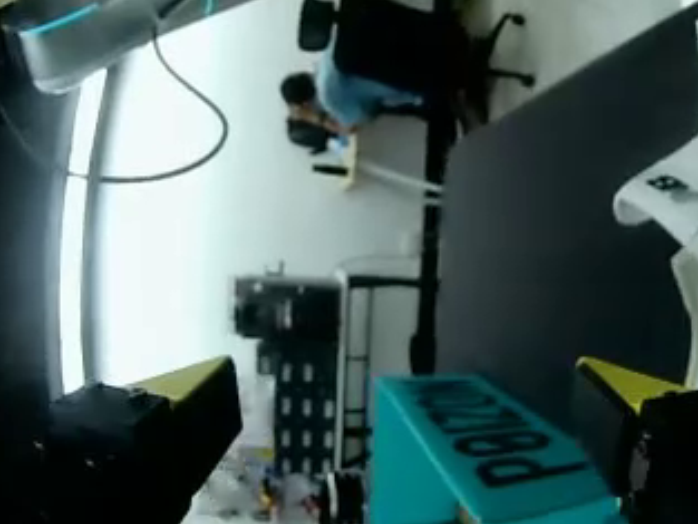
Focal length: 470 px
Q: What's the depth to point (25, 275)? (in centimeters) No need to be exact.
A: About 267 cm
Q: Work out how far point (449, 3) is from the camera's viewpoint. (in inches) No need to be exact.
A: About 124 in
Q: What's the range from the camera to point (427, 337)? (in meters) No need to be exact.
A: About 3.17 m
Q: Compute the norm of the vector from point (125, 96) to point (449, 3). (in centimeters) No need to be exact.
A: About 253 cm
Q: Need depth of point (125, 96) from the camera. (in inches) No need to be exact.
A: About 117 in
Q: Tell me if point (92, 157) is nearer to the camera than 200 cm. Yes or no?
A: No
